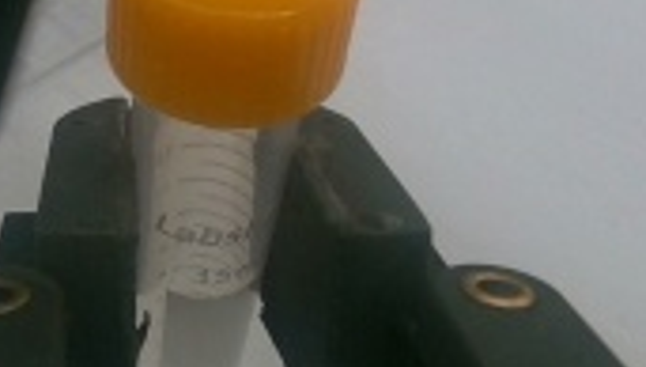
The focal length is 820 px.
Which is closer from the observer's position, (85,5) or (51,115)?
(51,115)

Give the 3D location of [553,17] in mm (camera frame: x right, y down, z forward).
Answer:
(78, -58, 311)

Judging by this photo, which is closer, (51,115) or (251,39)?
(251,39)

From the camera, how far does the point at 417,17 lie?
30.2cm

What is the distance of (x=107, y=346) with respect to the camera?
0.218 feet

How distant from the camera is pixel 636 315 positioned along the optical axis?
9.11 inches

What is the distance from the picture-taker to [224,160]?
0.221ft

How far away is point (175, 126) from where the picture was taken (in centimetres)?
6.4

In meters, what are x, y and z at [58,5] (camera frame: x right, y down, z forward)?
(-0.091, -0.062, 0.272)

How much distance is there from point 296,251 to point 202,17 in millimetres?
29

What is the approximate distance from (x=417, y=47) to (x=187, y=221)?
9.03 inches

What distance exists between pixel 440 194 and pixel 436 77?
0.051m

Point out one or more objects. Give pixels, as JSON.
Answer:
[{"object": "clear plastic centrifuge tube", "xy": [194, 349]}]

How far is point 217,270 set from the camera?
7.6 cm

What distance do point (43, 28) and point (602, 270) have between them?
184 mm

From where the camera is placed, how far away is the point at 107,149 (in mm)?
77

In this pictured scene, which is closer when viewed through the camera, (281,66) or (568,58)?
(281,66)

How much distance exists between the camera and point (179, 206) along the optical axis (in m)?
0.070
